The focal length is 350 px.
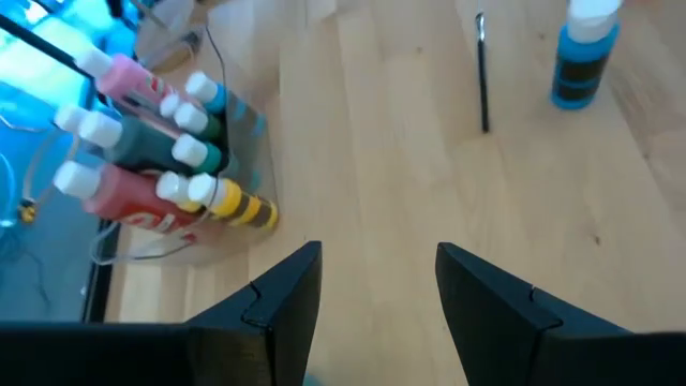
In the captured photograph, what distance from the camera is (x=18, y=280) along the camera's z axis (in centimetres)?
211.1

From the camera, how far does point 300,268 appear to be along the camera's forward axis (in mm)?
84

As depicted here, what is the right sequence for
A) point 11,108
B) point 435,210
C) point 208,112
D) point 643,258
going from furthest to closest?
point 11,108, point 208,112, point 435,210, point 643,258

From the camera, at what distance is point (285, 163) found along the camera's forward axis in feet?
1.36

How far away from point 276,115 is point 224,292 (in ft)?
0.74

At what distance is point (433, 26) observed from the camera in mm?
389

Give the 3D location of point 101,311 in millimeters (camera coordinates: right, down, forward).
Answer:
(-328, 154, 460)

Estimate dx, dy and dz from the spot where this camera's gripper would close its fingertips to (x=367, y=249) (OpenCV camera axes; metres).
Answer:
(0.010, 0.032, 0.225)

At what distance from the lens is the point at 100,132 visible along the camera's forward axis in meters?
0.30

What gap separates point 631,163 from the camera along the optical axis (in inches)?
10.48

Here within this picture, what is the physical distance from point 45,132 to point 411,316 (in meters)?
3.37

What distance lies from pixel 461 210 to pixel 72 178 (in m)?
0.34

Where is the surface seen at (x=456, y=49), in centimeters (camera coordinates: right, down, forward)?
(11.6, -15.5, 36.6)

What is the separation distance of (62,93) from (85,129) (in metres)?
3.14

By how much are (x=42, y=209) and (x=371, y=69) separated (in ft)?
9.11

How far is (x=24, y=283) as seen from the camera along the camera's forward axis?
6.823ft

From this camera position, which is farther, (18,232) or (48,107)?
(48,107)

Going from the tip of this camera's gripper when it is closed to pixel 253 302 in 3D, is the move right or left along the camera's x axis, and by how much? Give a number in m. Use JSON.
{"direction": "left", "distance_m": 0.028}

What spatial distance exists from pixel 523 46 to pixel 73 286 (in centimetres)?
234.8

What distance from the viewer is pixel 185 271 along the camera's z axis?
1.397 feet

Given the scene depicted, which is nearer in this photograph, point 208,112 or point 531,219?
point 531,219

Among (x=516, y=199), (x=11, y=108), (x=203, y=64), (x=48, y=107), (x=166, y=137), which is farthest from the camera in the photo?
(x=11, y=108)

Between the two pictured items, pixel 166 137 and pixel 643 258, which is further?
pixel 166 137

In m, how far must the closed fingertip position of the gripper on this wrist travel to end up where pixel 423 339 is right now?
0.21

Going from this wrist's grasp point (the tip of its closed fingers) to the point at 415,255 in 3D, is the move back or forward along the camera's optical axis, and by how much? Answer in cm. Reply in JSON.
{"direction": "forward", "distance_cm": 20.4}

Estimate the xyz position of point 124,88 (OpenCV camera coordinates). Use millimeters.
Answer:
(-244, -119, 379)

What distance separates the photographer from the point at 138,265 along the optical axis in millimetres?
465
